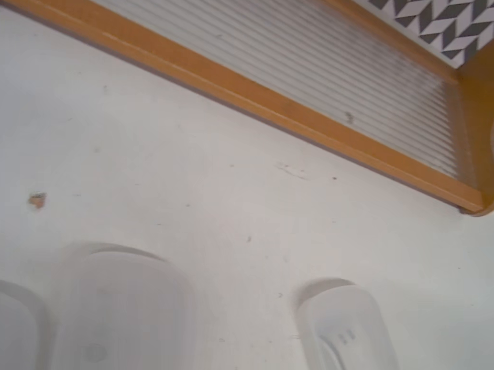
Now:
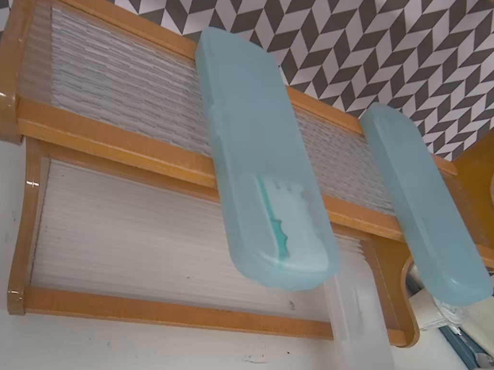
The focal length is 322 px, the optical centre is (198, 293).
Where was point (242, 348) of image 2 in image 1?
[278, 153]
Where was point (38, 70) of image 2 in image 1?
out of view
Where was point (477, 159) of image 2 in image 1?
out of view
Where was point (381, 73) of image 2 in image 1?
out of view
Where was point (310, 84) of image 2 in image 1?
out of view
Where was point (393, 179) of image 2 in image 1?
out of view
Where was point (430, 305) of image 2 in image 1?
out of view
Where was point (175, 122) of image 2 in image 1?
out of view
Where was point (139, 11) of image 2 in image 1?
out of view
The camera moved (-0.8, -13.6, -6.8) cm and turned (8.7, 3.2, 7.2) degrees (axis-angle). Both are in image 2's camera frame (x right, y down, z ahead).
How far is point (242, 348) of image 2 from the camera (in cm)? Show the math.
Match in image 1: (278, 153)
Lens distortion: small, but non-square pixels can throw off triangulation
Depth by eye ≈ 36.5 cm
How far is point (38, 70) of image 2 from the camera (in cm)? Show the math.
Match in image 1: out of view, so can't triangulate
Depth by eye ≈ 19.2 cm
